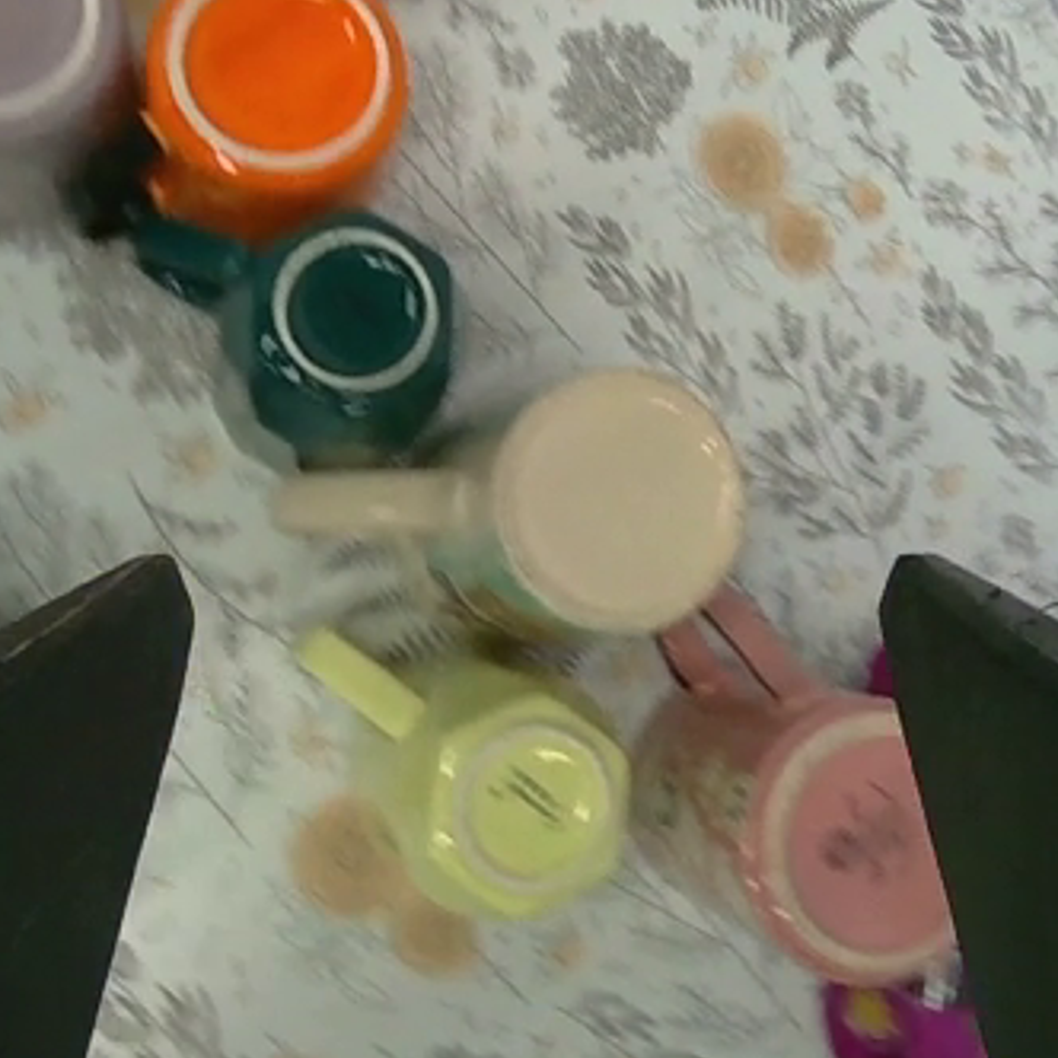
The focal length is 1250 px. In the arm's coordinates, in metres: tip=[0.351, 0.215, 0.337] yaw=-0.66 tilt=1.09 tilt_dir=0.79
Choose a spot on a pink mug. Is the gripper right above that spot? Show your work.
Pink mug: pixel (849, 833)
Spot straight below the gripper: (358, 659)
Error right in the image ~ 0.145 m
Error up in the image ~ -0.053 m
Image right, in the arm's axes = (cos(yaw), sin(yaw)) = (cos(-0.66), sin(-0.66)) = (0.790, -0.613)
Image up, in the arm's axes = (-sin(yaw), cos(yaw)) = (0.613, 0.790)
Move = error right * image right + error up * image up = 0.145 * (0.790, -0.613) + (-0.053) * (0.613, 0.790) = (0.082, -0.131) m
New position = tip + move = (0.351, 0.215) + (0.082, -0.131) = (0.433, 0.084) m
Length of the move = sqrt(0.082**2 + (-0.131)**2) = 0.155 m
Lined up (within 0.02 m)? 0.155 >= 0.02, so no
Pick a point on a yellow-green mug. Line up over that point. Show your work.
Yellow-green mug: pixel (495, 801)
Spot straight below the gripper: (358, 659)
Error right in the image ~ 0.036 m
Error up in the image ~ -0.040 m
Image right, in the arm's axes = (cos(yaw), sin(yaw)) = (cos(-0.66), sin(-0.66)) = (0.790, -0.613)
Image up, in the arm's axes = (-sin(yaw), cos(yaw)) = (0.613, 0.790)
Move = error right * image right + error up * image up = 0.036 * (0.790, -0.613) + (-0.040) * (0.613, 0.790) = (0.004, -0.054) m
New position = tip + move = (0.351, 0.215) + (0.004, -0.054) = (0.355, 0.161) m
Length of the move = sqrt(0.004**2 + (-0.054)**2) = 0.054 m
Lined up already (within 0.02 m)? 0.054 >= 0.02, so no
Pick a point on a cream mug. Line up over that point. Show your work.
Cream mug: pixel (607, 498)
Spot straight below the gripper: (358, 659)
Error right in the image ~ 0.061 m
Error up in the image ~ 0.042 m
Image right, in the arm's axes = (cos(yaw), sin(yaw)) = (cos(-0.66), sin(-0.66)) = (0.790, -0.613)
Image up, in the arm's axes = (-sin(yaw), cos(yaw)) = (0.613, 0.790)
Move = error right * image right + error up * image up = 0.061 * (0.790, -0.613) + 0.042 * (0.613, 0.790) = (0.074, -0.004) m
New position = tip + move = (0.351, 0.215) + (0.074, -0.004) = (0.425, 0.211) m
Length of the move = sqrt(0.074**2 + (-0.004)**2) = 0.074 m
Lined up already (within 0.02 m)? 0.074 >= 0.02, so no
